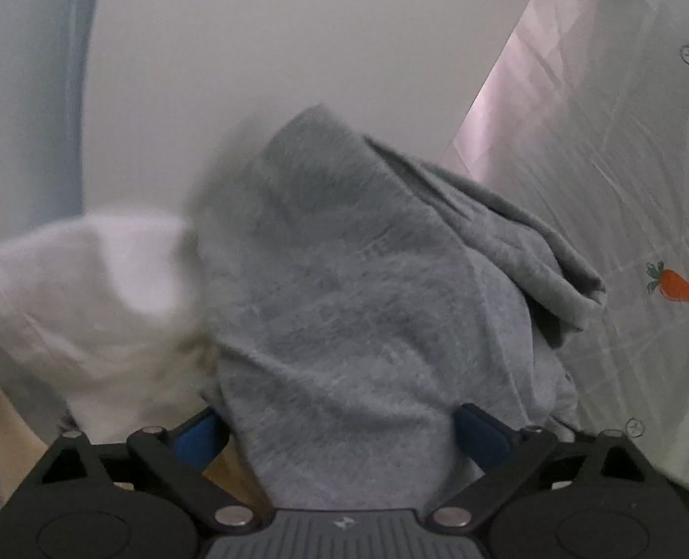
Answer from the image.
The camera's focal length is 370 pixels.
1. The spot at [591, 406] and the spot at [128, 162]: which of them is farther from the lens?
the spot at [591, 406]
2. Is the spot at [410, 221] at less than 300 mm from the camera?
yes
3. What's the z-distance of the spot at [542, 312] from the camera?
188 mm
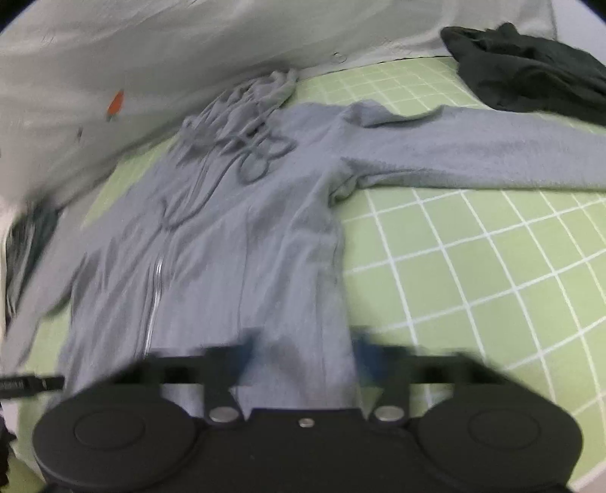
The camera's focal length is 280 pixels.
4. The spot at [211, 44] and the spot at [389, 195]: which of them is farther from the lens?
the spot at [211, 44]
5. Is the spot at [282, 102] at less than 720 mm from the camera?
yes
6. What's the z-distance of the spot at [513, 120] from the camera?
236 mm
